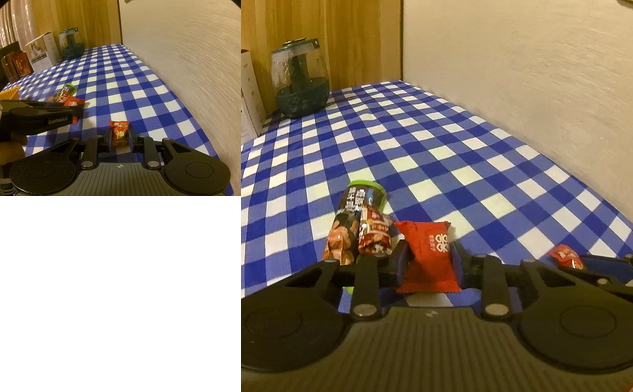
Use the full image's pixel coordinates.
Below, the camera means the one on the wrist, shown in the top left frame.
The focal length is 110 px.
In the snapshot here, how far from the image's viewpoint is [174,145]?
0.08m

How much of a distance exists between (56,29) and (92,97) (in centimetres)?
55.7

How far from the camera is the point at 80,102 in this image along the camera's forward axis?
223mm

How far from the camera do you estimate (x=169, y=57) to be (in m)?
0.23

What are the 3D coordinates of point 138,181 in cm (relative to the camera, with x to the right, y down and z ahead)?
(0.9, 3.7, 4.4)

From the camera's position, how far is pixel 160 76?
0.977 ft

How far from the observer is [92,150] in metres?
0.07

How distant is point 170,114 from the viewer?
198 millimetres

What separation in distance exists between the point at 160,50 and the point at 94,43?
0.48 metres

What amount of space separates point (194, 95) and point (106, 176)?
20.1 cm

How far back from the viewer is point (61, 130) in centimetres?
19.5

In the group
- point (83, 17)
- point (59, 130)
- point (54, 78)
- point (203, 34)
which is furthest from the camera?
point (83, 17)

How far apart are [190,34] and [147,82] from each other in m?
0.17

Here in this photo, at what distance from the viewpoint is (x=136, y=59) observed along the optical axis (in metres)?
0.40

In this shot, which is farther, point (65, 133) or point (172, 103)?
point (172, 103)

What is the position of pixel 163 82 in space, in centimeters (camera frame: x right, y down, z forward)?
(11.2, -5.7, 27.3)

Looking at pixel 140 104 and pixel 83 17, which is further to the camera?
pixel 83 17

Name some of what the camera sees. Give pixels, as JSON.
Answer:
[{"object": "red packet", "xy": [72, 103]}, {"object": "orange basket", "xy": [10, 93]}]
